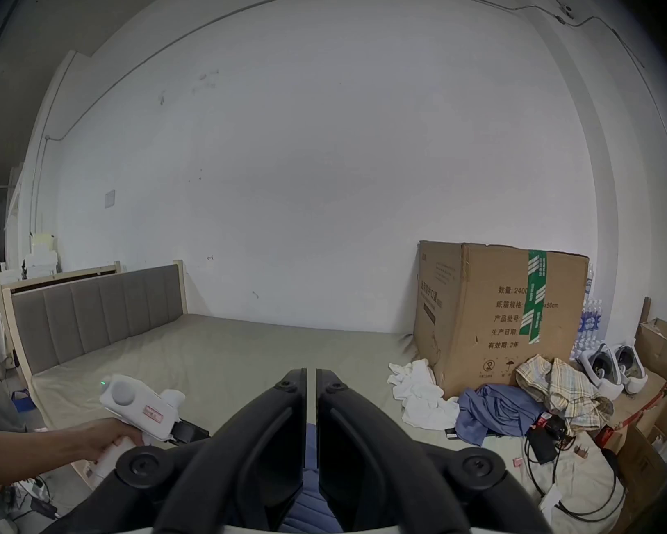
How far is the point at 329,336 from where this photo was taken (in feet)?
3.785

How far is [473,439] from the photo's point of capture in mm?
423

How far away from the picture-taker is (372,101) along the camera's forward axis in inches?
43.67

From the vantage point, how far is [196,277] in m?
1.403

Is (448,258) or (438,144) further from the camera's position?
(438,144)

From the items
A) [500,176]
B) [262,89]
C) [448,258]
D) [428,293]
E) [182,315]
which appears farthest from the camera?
[182,315]

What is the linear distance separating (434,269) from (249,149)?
1.230 m

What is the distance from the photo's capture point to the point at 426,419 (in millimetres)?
518

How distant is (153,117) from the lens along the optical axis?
4.417ft

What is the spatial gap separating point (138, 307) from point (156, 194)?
0.932 metres

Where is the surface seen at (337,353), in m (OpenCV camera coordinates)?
(0.020, 0.376, 0.973)

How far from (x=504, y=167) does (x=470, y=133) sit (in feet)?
0.887

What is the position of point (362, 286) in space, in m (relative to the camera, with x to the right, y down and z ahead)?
(0.154, 0.101, 1.237)

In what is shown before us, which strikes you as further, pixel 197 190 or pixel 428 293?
pixel 197 190

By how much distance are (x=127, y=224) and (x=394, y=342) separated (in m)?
2.258

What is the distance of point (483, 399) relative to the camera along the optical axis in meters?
0.525

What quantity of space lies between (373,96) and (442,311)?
3.905 ft

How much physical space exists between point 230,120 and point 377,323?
1.580 metres

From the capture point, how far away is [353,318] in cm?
126.2

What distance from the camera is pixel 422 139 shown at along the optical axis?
109.2 cm

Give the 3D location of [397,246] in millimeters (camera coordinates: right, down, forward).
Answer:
(335, -106, 1186)

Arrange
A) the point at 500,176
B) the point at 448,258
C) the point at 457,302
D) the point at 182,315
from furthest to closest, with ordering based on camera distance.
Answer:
the point at 182,315 > the point at 500,176 > the point at 448,258 > the point at 457,302

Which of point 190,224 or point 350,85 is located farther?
point 190,224
